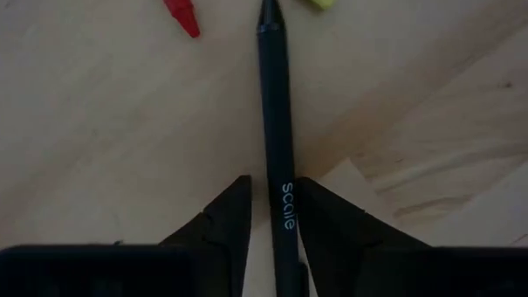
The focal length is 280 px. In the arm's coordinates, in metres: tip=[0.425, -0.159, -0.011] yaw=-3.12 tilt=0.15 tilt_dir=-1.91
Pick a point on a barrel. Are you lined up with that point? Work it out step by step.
Barrel: pixel (285, 210)
Spot straight below the gripper: (276, 191)
Gap right in the picture ≈ 0.001 m
Gap up in the picture ≈ -0.002 m
Picture right, in the arm's axes = (cos(yaw), sin(yaw)) = (cos(-3.12), sin(-3.12)) = (-1.000, -0.022)
Picture up, in the arm's axes = (-sin(yaw), cos(yaw)) = (0.022, -1.000)
Move = gap right × picture right + gap up × picture up = 0.001 × (-1.000, -0.022) + (-0.002) × (0.022, -1.000) = (-0.001, 0.002) m
Target = tip + move = (0.425, -0.159) + (-0.001, 0.002) = (0.424, -0.157) m
Length of the move = √((-0.001)² + 0.002²) = 0.002 m
Lined up (within 0.02 m)? 0.002 < 0.02, so yes
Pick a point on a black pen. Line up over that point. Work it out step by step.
Black pen: pixel (274, 132)
Spot straight below the gripper: (276, 191)
Gap right in the picture ≈ -0.003 m
Gap up in the picture ≈ 0.025 m
Picture right, in the arm's axes = (cos(yaw), sin(yaw)) = (cos(-3.12), sin(-3.12)) = (-1.000, -0.022)
Picture up, in the arm's axes = (-sin(yaw), cos(yaw)) = (0.022, -1.000)
Move = gap right × picture right + gap up × picture up = -0.003 × (-1.000, -0.022) + 0.025 × (0.022, -1.000) = (0.004, -0.025) m
Target = tip + move = (0.425, -0.159) + (0.004, -0.025) = (0.429, -0.184) m
Length of the move = √(0.004² + (-0.025)²) = 0.025 m
Already lined up (within 0.02 m)? 0.025 ≥ 0.02, so no
